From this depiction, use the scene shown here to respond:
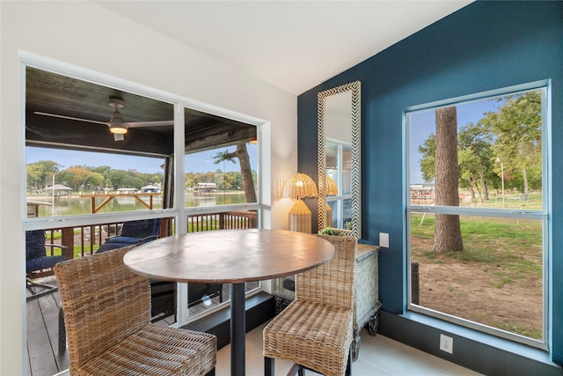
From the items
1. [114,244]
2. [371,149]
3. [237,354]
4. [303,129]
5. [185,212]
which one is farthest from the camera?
[303,129]

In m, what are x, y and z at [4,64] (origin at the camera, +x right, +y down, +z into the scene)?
(-1.41, -0.63, 1.30)

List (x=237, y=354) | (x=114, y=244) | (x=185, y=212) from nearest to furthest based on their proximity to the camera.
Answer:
1. (x=237, y=354)
2. (x=114, y=244)
3. (x=185, y=212)

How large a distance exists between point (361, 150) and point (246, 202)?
4.41 ft

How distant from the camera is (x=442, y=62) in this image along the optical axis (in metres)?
2.18

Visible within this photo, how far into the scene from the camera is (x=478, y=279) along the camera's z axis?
2148mm

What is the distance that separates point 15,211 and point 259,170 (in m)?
1.99

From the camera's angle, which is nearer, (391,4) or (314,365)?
(314,365)

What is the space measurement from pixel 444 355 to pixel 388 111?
2176 mm

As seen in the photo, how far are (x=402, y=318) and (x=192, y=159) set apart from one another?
2.38 m

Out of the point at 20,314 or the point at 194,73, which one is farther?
the point at 194,73

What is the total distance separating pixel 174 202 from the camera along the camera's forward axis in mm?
2133

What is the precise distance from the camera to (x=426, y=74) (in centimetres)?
227

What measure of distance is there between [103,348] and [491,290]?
274 centimetres

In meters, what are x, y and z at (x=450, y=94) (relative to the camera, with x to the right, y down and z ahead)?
(1.42, -0.78, 2.13)

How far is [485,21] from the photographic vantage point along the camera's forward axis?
1.98m

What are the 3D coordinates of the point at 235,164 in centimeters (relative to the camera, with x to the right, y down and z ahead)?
(-48, -25, 265)

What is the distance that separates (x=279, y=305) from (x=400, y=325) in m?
1.17

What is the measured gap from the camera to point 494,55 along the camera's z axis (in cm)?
194

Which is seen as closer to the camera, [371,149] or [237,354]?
[237,354]

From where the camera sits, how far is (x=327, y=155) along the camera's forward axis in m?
2.87

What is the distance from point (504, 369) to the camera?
185cm

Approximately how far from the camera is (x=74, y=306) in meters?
1.21
